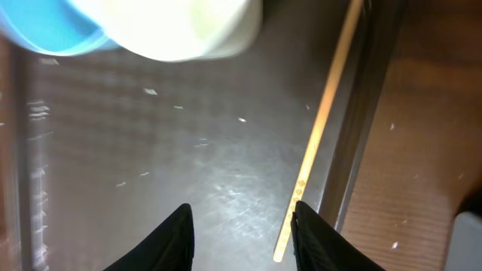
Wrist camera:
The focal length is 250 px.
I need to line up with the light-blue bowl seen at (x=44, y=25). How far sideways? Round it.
14 cm left.

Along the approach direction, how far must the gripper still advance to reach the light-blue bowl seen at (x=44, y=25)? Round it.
12 cm.

